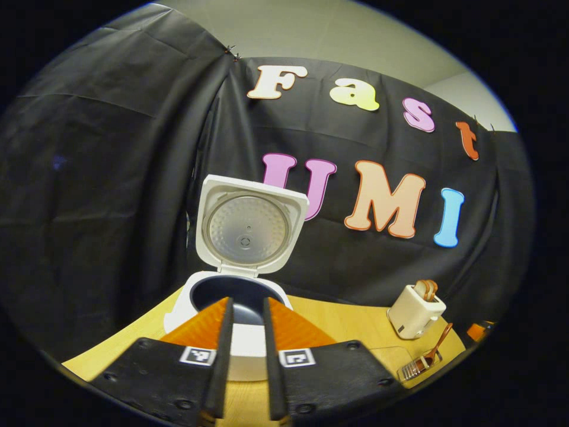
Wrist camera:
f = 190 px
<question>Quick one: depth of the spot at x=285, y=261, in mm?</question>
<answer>427 mm</answer>
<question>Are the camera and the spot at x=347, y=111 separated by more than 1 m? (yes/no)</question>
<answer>no</answer>
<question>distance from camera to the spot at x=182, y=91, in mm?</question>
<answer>511 mm</answer>
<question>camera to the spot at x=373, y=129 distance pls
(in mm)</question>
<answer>639 mm</answer>
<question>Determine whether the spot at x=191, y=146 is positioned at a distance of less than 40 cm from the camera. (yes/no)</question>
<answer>no</answer>
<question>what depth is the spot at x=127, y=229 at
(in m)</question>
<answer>0.441 m</answer>
